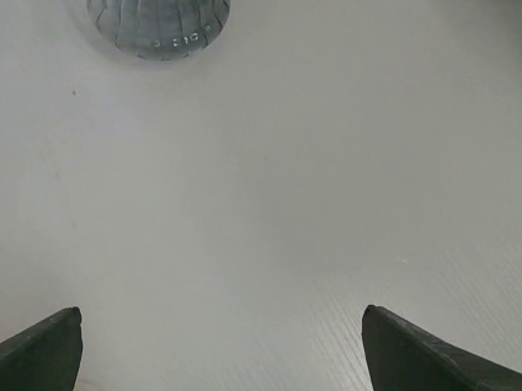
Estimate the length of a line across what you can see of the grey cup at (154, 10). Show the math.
Physical span ≈ 10.5 cm
Edge pixels: (89, 10), (229, 10)
Apparent span = 229 - 89 = 140 px
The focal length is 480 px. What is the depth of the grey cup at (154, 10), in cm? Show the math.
Distance = focal length · physical span / apparent span = 480 · 10.5 / 140 = 36.0 cm
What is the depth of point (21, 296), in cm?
31.8
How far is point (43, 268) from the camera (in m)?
0.324
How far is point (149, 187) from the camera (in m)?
0.347
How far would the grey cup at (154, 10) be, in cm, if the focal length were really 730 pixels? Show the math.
Distance = focal length · physical span / apparent span = 730 · 10.5 / 140 = 54.8 cm
